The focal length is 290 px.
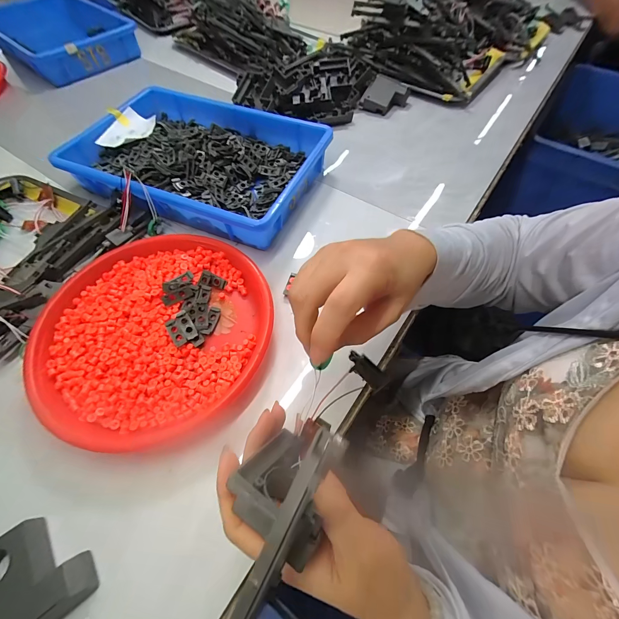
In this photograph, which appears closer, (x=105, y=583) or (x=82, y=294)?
(x=105, y=583)

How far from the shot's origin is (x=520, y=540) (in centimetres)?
18.2

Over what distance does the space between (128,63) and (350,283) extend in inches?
37.62

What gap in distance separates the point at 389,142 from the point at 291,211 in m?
0.262

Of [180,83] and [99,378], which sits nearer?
[99,378]

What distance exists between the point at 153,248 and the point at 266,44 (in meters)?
0.603

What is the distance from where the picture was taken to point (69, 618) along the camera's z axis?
0.228 meters

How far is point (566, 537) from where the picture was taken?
15.9 cm

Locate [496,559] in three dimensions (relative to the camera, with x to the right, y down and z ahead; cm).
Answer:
(13.1, 17.5, 20.3)

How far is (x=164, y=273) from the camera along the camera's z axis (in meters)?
0.376

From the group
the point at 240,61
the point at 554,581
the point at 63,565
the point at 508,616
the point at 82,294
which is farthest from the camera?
the point at 240,61

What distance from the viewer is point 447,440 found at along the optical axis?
0.994ft

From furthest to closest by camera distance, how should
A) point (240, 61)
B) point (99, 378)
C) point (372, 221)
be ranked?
point (240, 61)
point (372, 221)
point (99, 378)

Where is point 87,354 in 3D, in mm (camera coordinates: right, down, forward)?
(-245, 49, 320)

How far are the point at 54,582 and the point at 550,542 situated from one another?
344mm

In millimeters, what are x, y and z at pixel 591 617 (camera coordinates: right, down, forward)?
(135, 148, 139)

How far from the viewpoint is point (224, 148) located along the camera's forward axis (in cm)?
48.2

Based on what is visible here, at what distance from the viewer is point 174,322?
0.338 m

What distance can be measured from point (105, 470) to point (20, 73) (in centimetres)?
117.9

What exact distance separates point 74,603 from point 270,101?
670 mm

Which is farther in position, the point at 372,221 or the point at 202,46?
the point at 202,46

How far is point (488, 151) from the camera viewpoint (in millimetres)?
540

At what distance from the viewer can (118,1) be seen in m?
0.905
